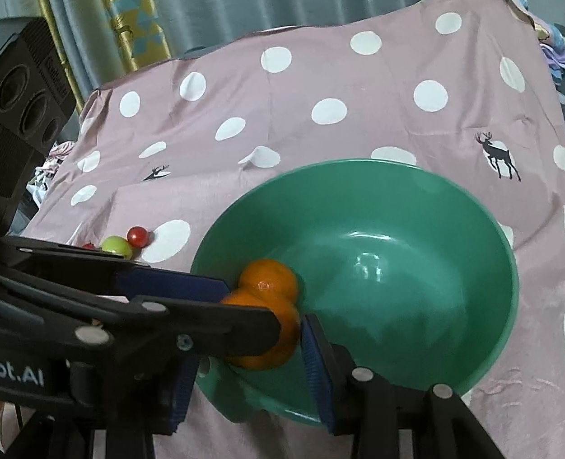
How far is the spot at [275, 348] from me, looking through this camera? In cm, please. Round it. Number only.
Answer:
10
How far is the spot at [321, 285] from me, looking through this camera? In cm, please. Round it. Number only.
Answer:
23
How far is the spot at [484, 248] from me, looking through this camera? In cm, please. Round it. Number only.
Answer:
15
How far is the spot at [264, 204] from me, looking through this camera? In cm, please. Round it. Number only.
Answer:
23
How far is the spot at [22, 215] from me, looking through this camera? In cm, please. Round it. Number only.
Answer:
131
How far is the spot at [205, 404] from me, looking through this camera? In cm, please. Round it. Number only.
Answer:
14
